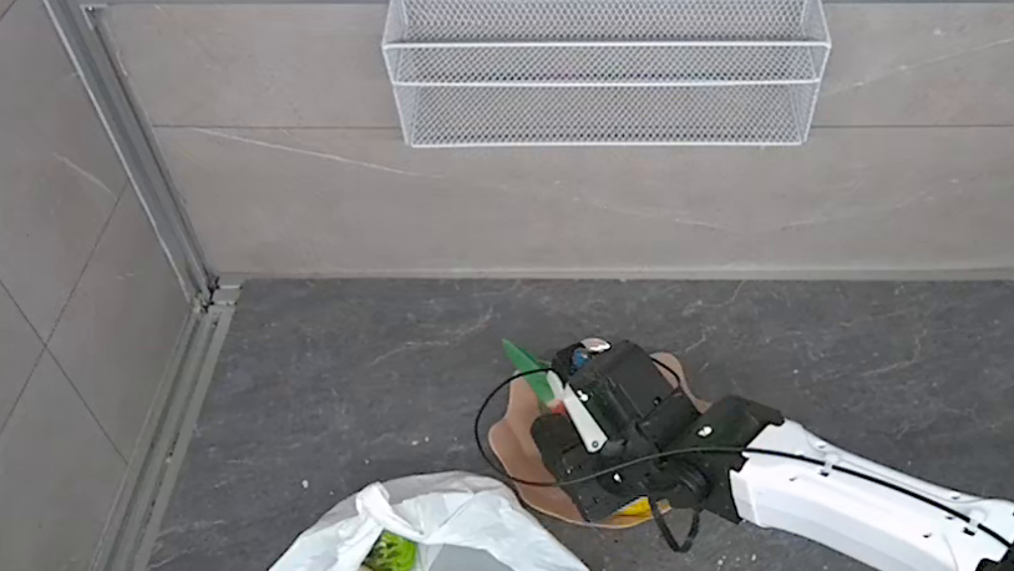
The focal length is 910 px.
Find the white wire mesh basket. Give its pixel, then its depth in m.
(628, 75), 0.898 m
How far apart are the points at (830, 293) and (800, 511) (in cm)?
67.4
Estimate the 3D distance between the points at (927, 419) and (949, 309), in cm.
19.7
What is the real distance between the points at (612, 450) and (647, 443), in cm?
8.2
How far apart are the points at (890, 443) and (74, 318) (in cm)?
91.6
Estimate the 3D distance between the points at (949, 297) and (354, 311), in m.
0.797
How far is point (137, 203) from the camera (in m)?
1.115
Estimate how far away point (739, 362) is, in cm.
114.3
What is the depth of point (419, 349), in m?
1.163
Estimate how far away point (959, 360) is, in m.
1.148
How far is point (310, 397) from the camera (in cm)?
110.2
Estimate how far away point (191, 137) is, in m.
1.098
